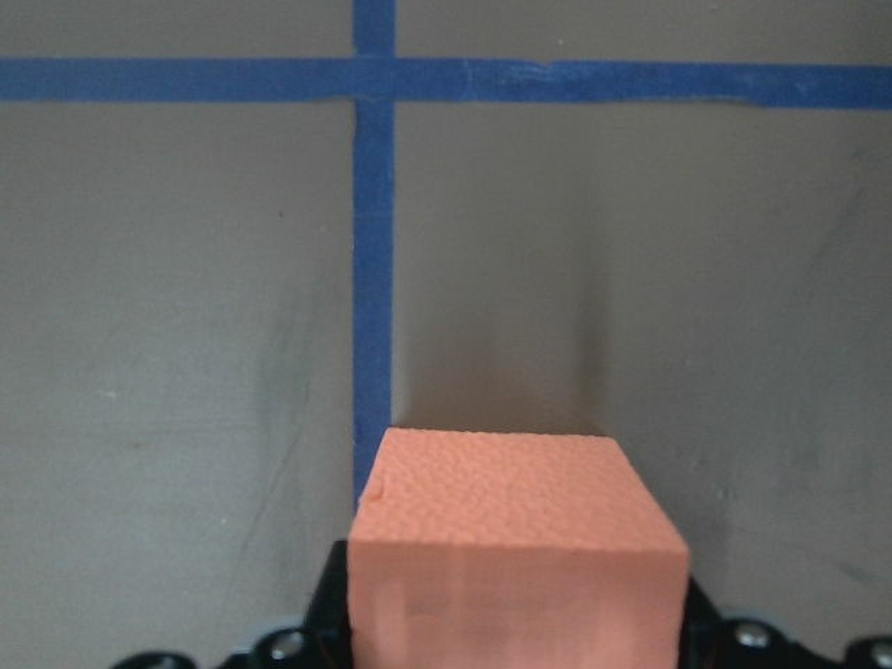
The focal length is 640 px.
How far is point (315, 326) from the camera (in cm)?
16.5
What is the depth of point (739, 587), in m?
0.176
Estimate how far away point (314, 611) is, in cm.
11.4
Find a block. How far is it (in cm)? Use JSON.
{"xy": [506, 551], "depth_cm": 10.8}
